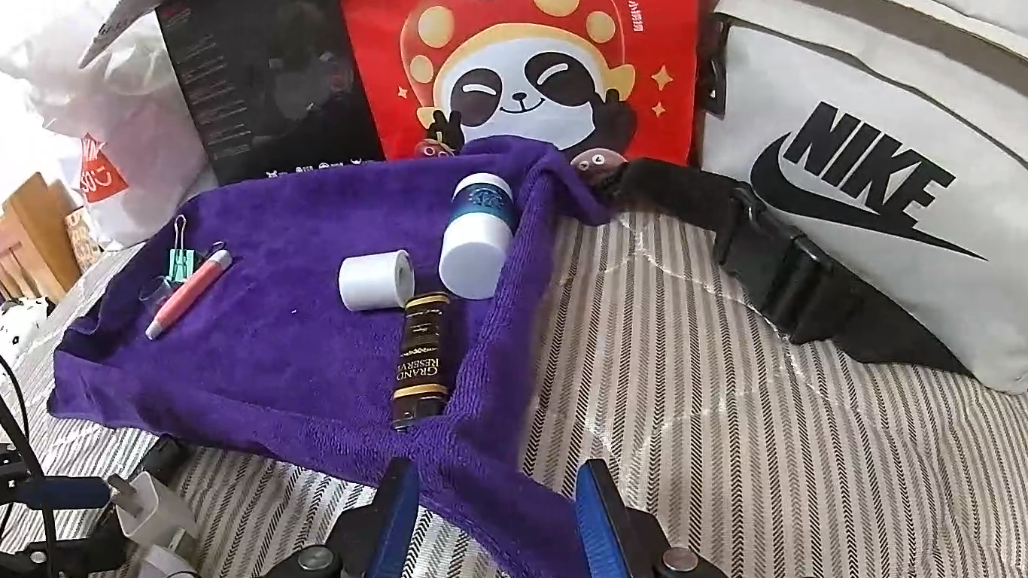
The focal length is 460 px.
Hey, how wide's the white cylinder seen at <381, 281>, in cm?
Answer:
2.7 cm
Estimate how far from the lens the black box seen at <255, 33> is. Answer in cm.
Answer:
Approximately 26.7 cm.
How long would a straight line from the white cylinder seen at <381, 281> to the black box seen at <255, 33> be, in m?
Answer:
Close to 0.266 m.
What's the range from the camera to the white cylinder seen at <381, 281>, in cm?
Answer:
The white cylinder seen at <381, 281> sits about 21.5 cm away.
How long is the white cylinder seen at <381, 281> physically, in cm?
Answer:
Around 3.8 cm, longest side.
